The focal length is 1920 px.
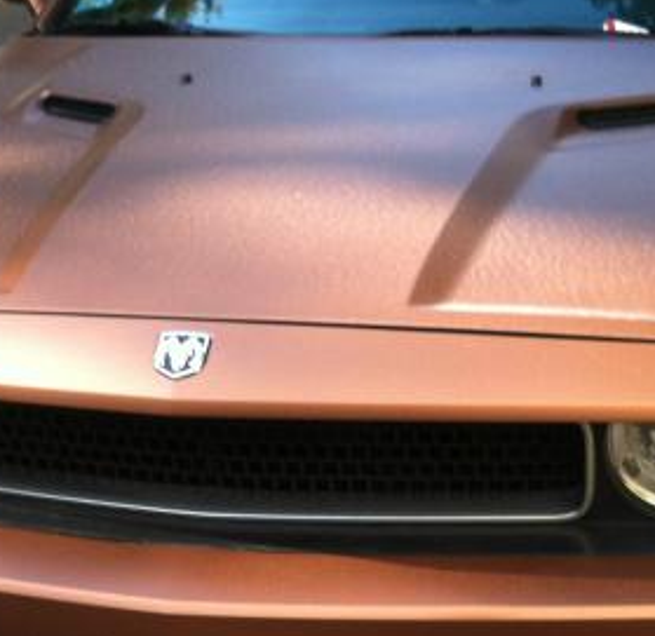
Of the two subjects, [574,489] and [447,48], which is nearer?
[574,489]

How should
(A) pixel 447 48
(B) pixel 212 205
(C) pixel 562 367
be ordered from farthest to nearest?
(A) pixel 447 48 → (B) pixel 212 205 → (C) pixel 562 367

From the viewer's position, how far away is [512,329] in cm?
248

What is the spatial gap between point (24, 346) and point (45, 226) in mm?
331

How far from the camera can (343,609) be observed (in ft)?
8.02

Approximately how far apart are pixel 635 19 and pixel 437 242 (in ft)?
3.85

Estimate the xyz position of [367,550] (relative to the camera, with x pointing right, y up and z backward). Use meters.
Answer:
(0.05, -0.30, -2.51)

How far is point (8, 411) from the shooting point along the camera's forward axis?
2.73 meters

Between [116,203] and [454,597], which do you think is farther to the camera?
[116,203]

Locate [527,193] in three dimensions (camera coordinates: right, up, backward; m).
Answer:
(0.29, 0.18, -2.84)

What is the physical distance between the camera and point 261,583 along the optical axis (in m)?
2.49

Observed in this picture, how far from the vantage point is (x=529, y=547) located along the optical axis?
2.49 meters

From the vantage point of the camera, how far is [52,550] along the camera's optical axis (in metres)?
2.59

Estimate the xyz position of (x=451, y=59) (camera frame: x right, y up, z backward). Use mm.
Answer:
(227, 471, -3507)

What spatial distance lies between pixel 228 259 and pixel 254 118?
610mm

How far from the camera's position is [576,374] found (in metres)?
2.43

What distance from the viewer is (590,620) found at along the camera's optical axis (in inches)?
94.8

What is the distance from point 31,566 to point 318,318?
51 cm

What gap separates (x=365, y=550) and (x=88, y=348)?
1.50ft

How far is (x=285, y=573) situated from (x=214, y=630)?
0.38 feet

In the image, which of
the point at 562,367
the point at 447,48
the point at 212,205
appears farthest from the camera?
the point at 447,48

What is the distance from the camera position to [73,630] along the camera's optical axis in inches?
100

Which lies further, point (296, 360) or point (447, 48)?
point (447, 48)
